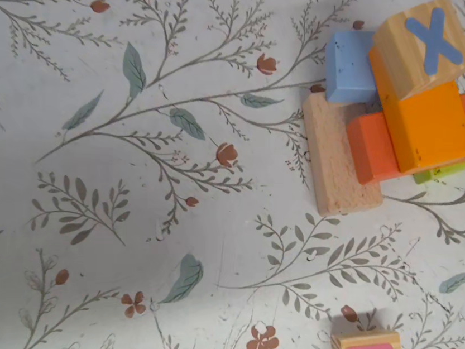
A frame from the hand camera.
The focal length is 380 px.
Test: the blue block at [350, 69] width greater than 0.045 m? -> no
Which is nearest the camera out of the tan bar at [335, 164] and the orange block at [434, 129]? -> the orange block
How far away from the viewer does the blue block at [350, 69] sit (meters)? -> around 0.182 m
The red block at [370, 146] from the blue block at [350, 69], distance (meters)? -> around 0.037 m
